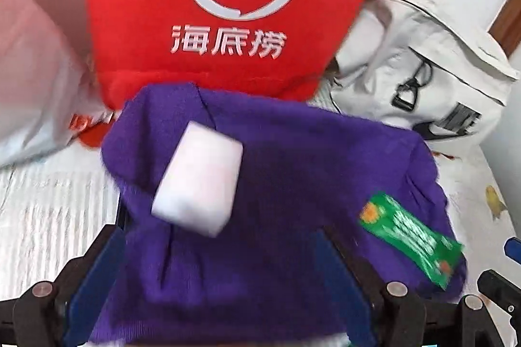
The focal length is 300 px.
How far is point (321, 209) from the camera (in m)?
0.261
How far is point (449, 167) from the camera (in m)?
0.348
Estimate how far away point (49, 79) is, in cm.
20.4
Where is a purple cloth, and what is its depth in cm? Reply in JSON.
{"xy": [310, 170], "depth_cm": 28.4}
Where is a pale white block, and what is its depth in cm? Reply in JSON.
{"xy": [196, 191], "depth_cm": 20.0}
